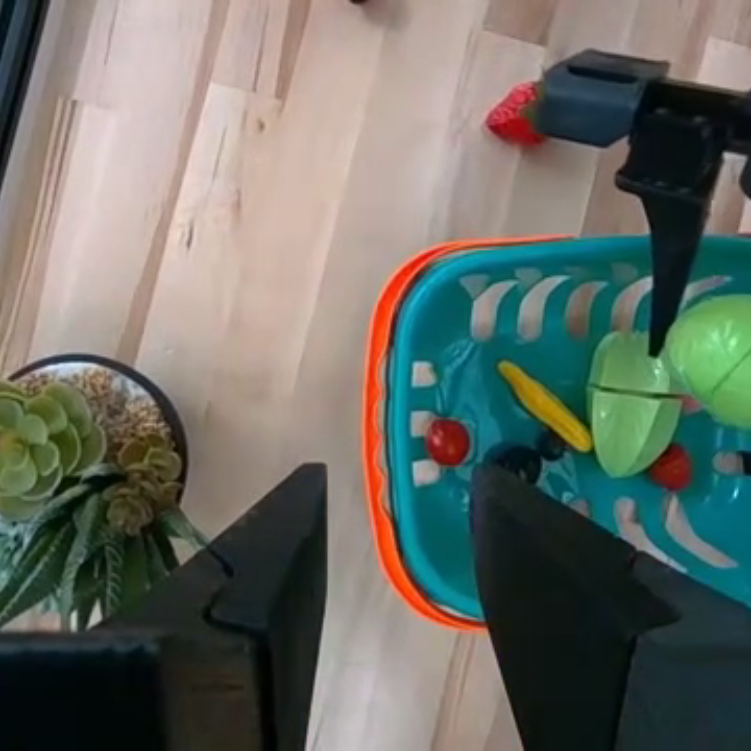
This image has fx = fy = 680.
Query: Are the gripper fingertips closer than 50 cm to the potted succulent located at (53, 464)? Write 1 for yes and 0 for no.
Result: 1
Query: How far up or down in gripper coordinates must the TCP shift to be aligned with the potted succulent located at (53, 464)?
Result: down 7.9 cm
